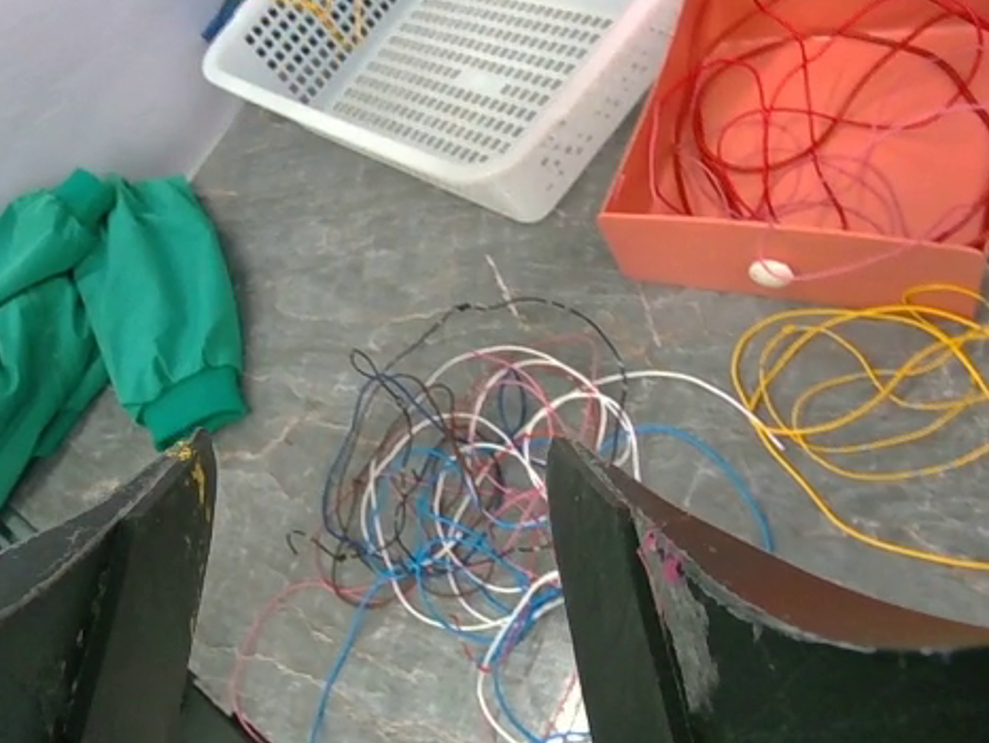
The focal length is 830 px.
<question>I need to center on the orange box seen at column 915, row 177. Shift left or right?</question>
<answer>Right.</answer>
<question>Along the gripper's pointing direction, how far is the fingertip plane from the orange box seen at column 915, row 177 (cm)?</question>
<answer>Approximately 28.1 cm.</answer>
